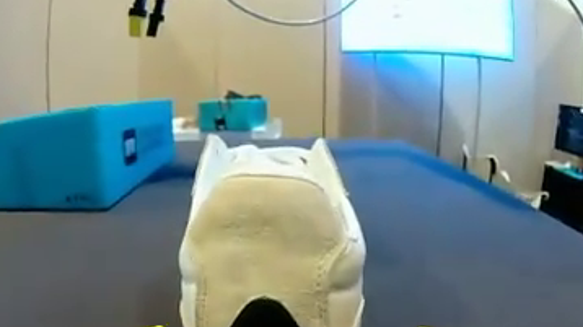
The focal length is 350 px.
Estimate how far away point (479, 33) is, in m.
1.511
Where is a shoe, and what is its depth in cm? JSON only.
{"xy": [272, 235], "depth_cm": 10.6}
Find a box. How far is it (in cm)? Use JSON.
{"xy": [74, 158], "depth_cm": 39.7}
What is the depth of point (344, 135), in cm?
235.5
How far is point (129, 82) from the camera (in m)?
2.469
